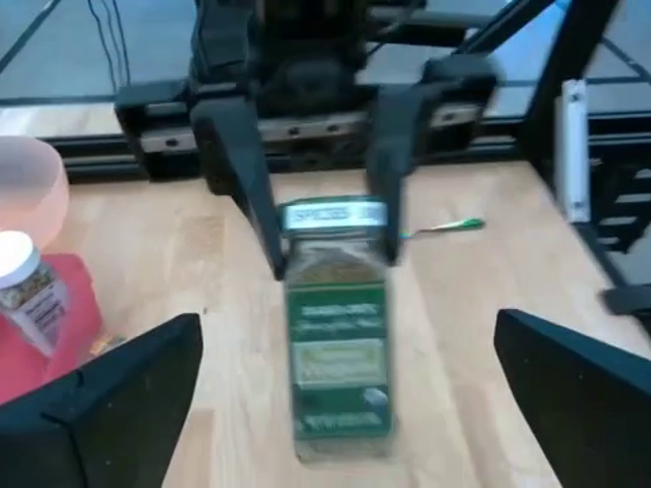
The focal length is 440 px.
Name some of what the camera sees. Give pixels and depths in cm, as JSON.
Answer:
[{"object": "jar", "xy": [337, 338], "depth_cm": 16.4}]

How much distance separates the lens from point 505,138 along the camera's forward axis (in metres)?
0.565

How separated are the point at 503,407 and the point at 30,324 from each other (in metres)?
0.363

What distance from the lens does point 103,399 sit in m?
0.064

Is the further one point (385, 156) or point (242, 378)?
point (242, 378)

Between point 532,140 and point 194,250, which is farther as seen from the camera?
point 532,140

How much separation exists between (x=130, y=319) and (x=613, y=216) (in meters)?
0.638

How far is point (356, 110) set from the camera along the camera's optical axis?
0.717 feet

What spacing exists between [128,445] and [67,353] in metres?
0.279

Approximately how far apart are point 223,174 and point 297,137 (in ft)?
0.139

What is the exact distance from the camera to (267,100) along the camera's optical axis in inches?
8.28

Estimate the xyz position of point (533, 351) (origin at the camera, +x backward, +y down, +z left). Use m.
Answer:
(-0.093, 0.022, -0.043)

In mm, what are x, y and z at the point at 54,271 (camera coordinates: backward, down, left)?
(-320, 21, 204)

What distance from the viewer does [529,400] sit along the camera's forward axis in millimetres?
95

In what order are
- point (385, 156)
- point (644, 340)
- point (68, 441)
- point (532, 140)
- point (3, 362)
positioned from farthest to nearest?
point (532, 140), point (644, 340), point (3, 362), point (385, 156), point (68, 441)

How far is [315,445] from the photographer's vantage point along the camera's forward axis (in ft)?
0.553

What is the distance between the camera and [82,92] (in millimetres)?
2255

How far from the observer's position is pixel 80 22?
2.811m
